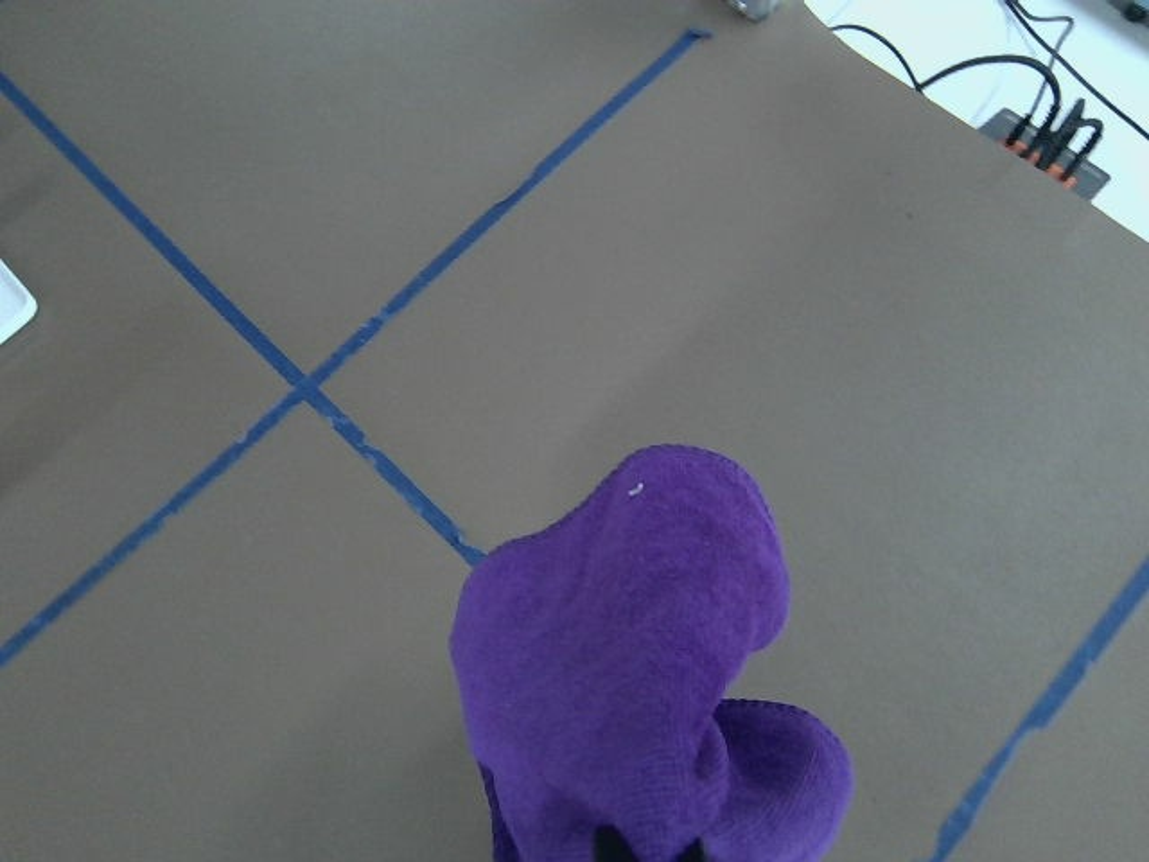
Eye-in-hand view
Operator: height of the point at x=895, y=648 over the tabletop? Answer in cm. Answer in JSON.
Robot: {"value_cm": 0.0}
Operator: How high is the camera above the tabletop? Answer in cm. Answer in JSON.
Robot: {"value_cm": 43.4}
